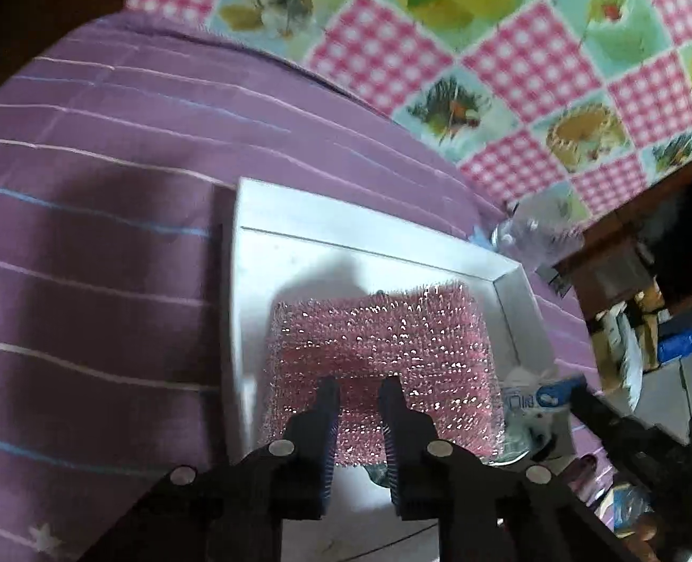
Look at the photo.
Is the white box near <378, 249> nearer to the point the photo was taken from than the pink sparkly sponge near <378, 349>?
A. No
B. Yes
A.
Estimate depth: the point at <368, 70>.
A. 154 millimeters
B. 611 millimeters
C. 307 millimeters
C.
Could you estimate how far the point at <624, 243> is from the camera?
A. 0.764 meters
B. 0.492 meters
B.
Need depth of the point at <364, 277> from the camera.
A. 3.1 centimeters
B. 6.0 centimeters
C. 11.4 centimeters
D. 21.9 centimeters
D.
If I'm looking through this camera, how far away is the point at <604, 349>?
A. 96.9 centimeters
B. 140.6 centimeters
A.
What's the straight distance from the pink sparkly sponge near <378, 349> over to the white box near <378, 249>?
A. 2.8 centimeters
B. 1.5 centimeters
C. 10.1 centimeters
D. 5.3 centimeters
C.
